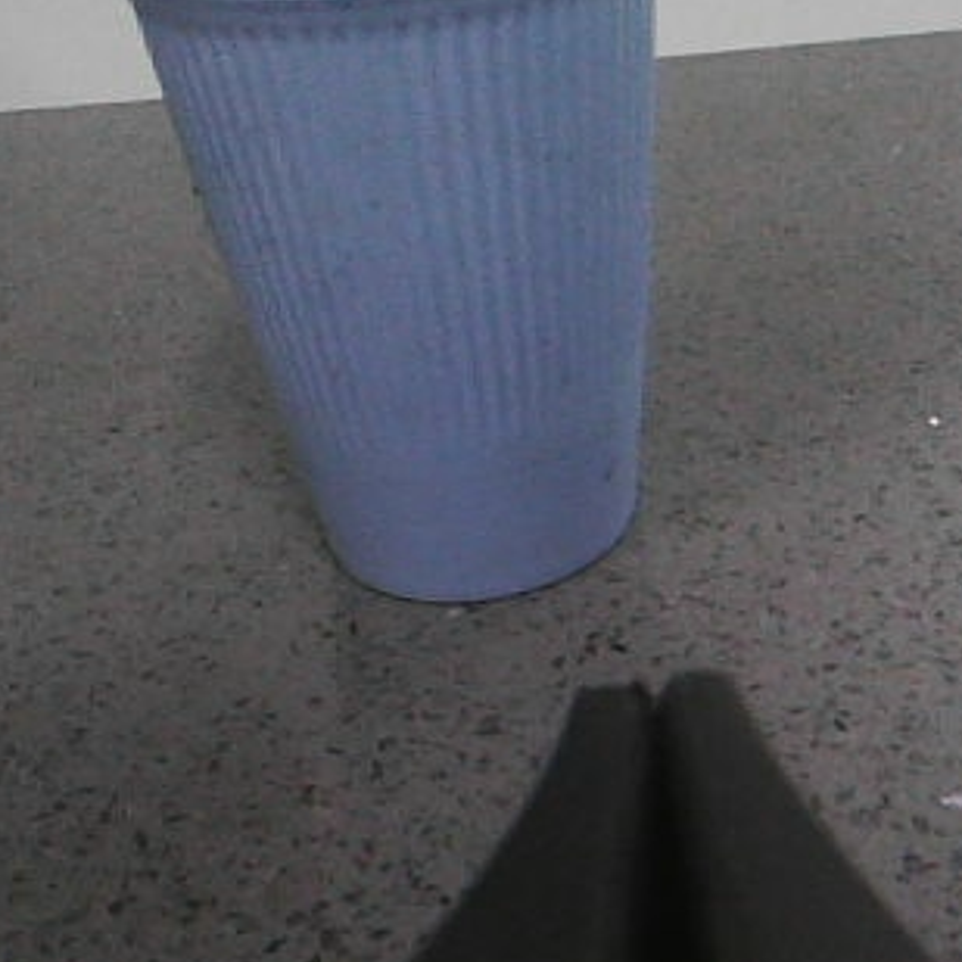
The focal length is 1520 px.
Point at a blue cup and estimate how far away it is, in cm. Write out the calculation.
Pixel: (428, 225)
Edge pixels: (216, 238), (652, 238)
Span in pixels = 652 - 216 = 436 px
Real span ≈ 6.8 cm
Distance from the camera = focal length * real span / span in pixels = 1520 * 6.8 / 436 = 23.7 cm
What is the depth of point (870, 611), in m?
0.250
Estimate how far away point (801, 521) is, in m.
0.275
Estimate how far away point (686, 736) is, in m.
0.102
